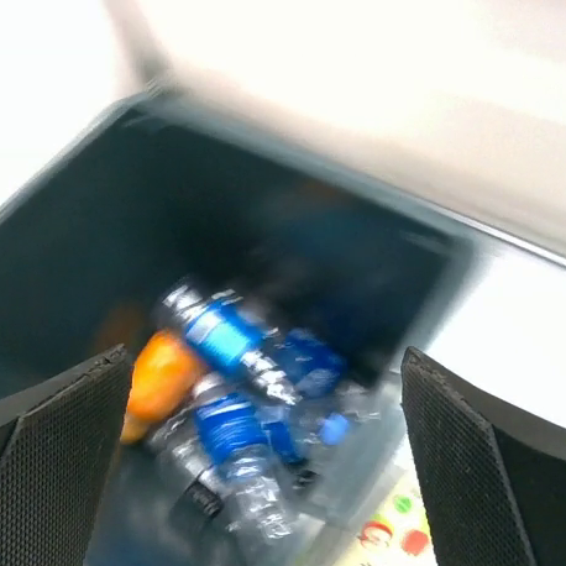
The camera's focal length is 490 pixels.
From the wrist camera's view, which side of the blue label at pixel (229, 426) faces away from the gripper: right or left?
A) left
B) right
A) left
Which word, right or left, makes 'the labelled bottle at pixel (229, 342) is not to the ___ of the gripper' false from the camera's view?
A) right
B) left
B) left
